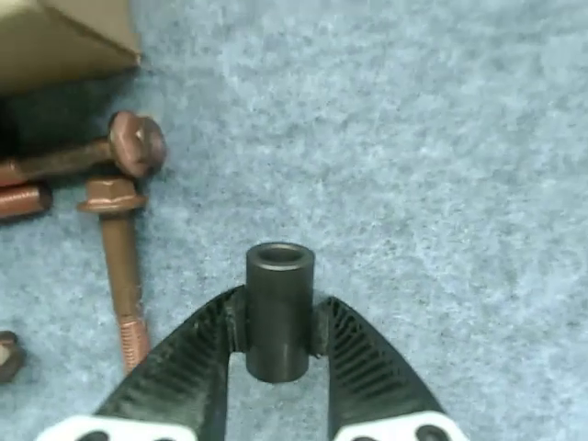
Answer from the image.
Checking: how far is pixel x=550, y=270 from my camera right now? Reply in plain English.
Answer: I'd estimate 5.4 in.
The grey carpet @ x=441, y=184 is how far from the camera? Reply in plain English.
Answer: 5.3 in or so.
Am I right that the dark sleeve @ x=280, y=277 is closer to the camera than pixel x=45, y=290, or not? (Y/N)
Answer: Y
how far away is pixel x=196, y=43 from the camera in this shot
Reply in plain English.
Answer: It's 5.2 in away.
